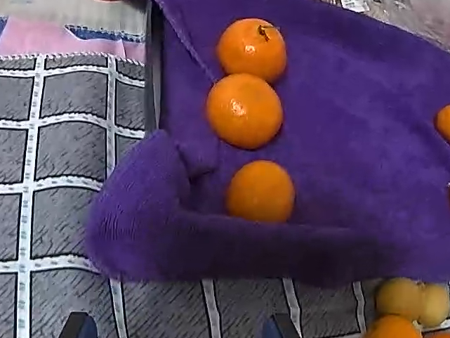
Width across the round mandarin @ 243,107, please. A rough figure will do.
About 4 cm.
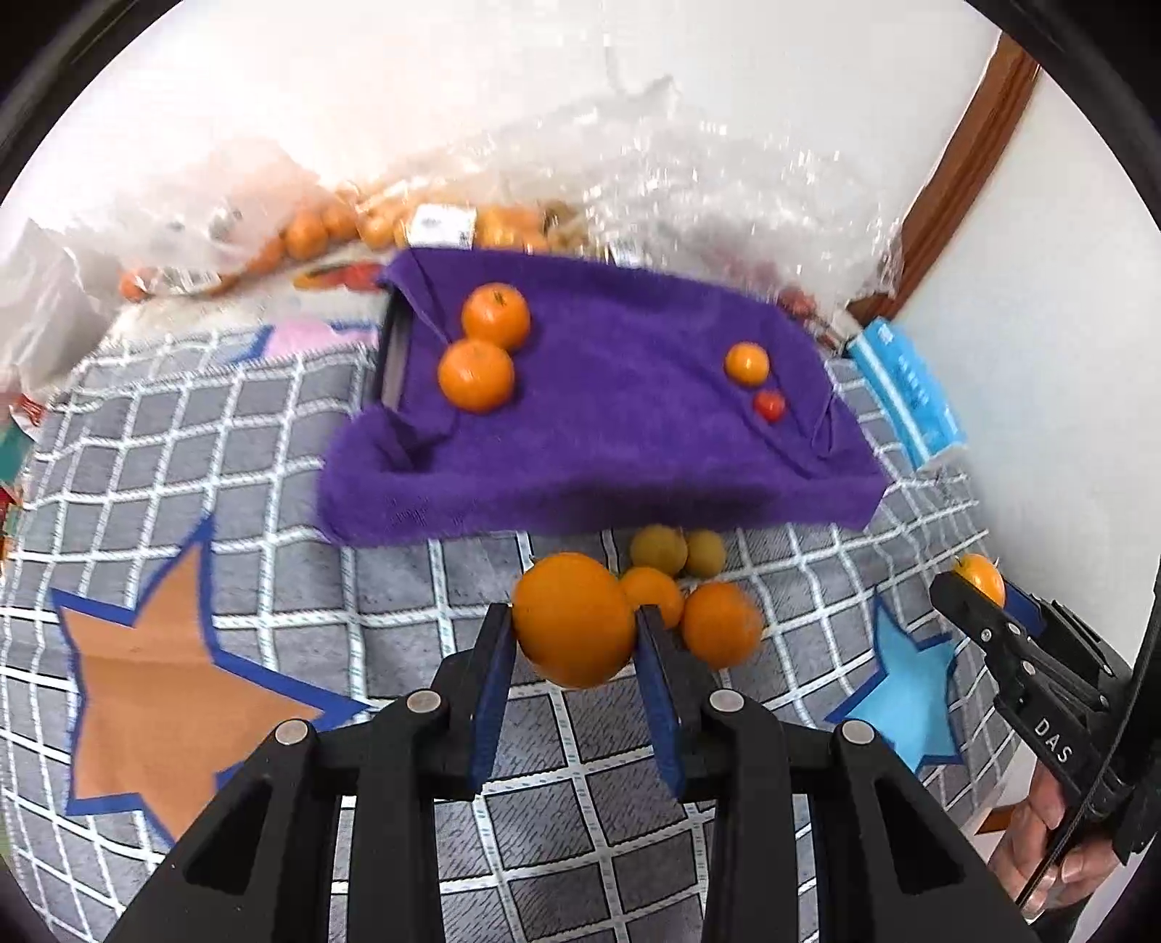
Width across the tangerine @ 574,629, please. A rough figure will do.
About 3 cm.
